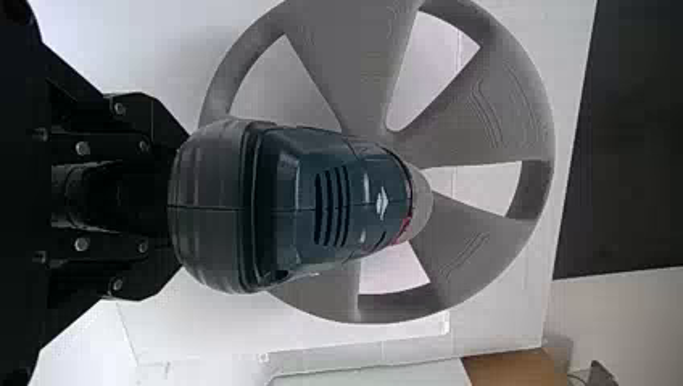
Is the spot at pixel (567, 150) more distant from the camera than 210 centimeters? No
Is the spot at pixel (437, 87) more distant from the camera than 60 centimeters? No
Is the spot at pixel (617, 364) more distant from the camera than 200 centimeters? No
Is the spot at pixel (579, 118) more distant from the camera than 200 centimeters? No
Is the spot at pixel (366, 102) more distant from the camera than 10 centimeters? Yes
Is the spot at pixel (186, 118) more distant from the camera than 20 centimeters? Yes
